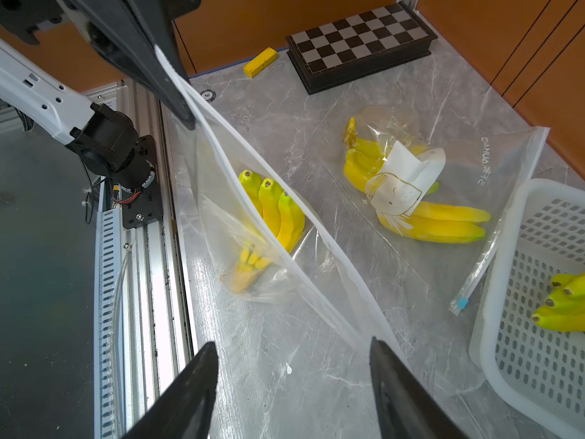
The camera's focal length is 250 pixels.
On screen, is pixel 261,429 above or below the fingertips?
below
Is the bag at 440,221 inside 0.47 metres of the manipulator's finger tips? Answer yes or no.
yes
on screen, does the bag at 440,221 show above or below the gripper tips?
above
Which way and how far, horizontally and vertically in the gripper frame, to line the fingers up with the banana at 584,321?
right: 0.361 metres, then down: 0.161 metres
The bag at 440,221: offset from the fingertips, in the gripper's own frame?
right: 0.225 metres, then down: 0.094 metres, then forward: 0.280 metres
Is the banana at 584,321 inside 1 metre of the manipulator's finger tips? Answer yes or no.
yes
